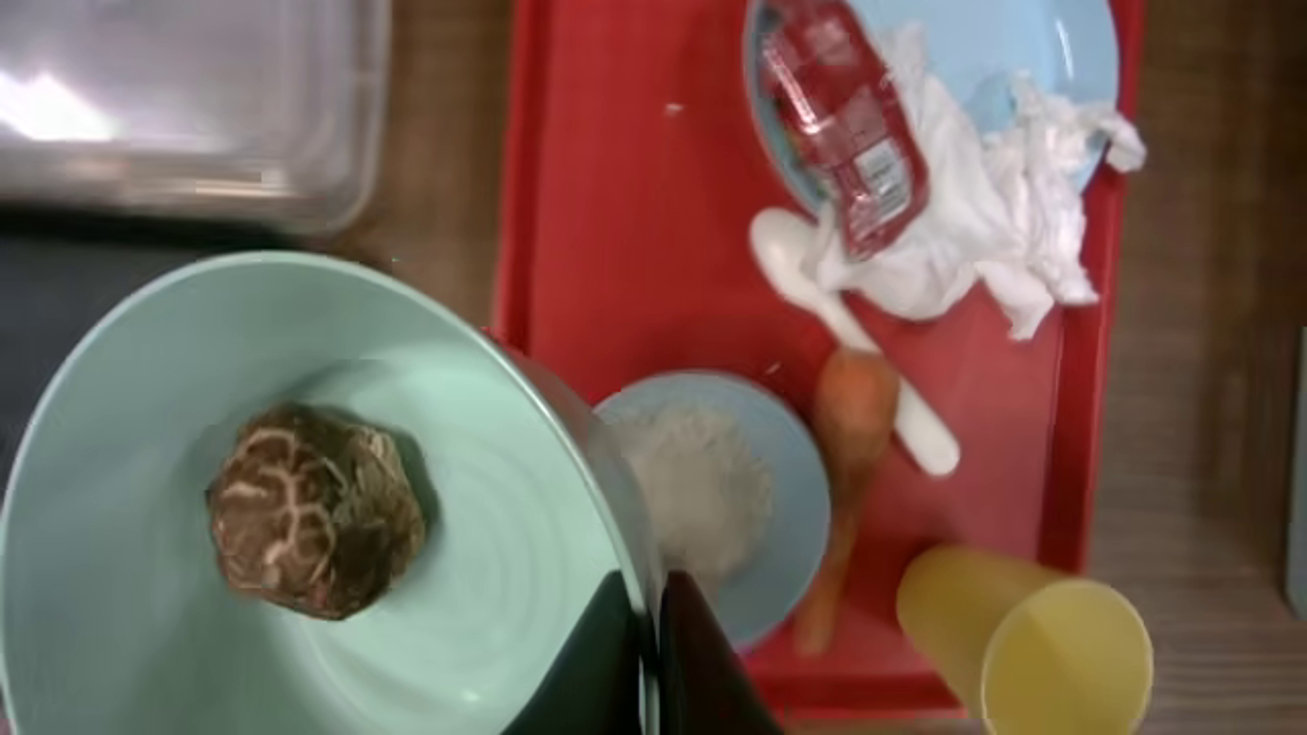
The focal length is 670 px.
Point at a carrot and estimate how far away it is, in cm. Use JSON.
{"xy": [854, 405], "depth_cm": 28.9}
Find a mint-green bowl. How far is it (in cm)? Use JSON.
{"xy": [148, 654], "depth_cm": 12.1}
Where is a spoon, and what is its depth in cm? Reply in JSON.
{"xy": [783, 241], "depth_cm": 31.0}
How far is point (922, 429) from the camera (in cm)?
32.4
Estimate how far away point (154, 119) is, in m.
0.27
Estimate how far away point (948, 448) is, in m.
0.33
